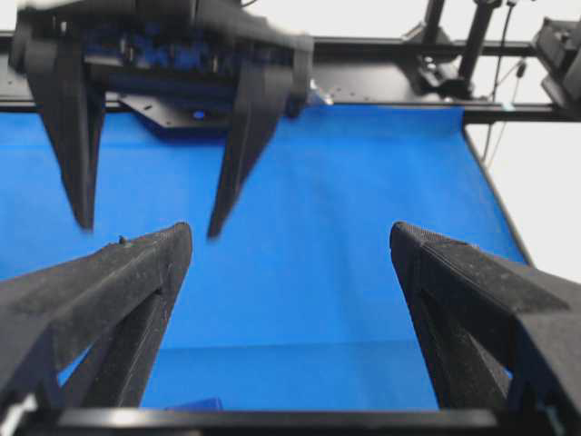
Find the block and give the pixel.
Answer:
(208, 405)

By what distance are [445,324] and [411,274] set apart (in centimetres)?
1.6

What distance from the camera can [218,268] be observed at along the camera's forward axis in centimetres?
53.2

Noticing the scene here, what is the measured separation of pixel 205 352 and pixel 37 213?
9.21 inches

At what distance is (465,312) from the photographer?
111mm

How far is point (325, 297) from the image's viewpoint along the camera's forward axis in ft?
1.695

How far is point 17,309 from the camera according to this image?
9.6cm

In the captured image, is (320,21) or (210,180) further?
(320,21)

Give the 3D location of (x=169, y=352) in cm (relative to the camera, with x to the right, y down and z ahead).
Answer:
(-9.0, 11.2, 46.6)

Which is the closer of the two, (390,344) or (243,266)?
(390,344)

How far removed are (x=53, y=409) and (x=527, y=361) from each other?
0.245 feet

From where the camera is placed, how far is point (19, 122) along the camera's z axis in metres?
0.662

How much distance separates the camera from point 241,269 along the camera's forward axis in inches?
20.99

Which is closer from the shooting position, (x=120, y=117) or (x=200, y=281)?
(x=200, y=281)

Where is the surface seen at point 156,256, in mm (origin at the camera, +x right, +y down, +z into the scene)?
(-30, 10, 138)

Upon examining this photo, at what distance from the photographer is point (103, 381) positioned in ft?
0.418

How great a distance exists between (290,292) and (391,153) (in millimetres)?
238

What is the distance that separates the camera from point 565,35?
2.666 feet
